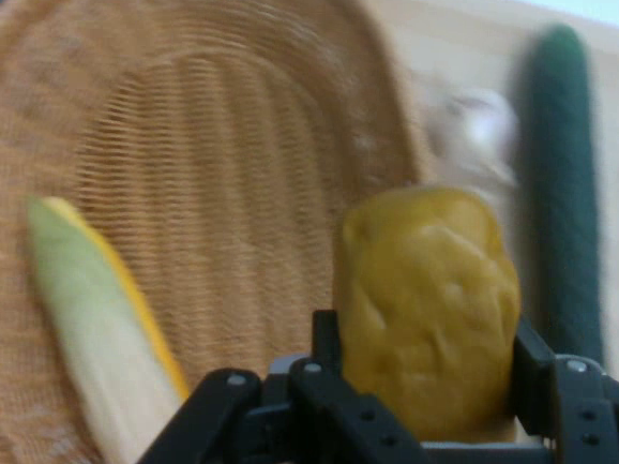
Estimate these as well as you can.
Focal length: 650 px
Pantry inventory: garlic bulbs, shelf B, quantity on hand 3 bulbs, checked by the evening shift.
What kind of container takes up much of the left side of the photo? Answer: A woven wicker basket.
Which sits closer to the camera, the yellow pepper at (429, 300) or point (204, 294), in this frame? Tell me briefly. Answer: That would be the yellow pepper at (429, 300).
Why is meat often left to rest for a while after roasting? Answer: Resting helps the meat hold on to its juices when it is carved.
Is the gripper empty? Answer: No, it's holding something.
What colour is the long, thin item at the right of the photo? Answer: The long item on the right is dark green.
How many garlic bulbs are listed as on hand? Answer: 3 bulbs
